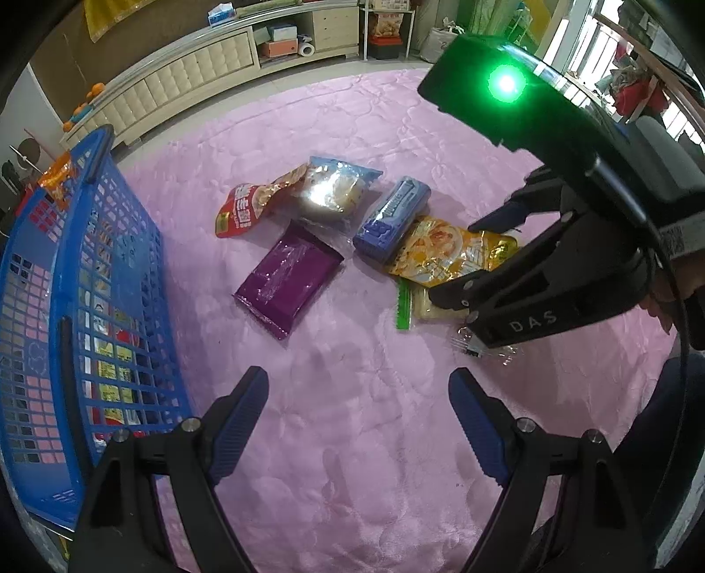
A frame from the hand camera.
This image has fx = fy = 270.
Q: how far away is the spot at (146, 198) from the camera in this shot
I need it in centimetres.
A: 22.3 centimetres
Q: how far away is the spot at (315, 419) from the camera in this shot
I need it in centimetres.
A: 16.1 centimetres
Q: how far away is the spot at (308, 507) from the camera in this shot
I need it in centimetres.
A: 13.9 centimetres
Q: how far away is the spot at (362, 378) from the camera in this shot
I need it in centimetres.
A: 17.0 centimetres
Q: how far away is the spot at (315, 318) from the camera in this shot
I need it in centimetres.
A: 18.2 centimetres
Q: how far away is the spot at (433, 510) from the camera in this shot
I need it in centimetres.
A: 13.9 centimetres
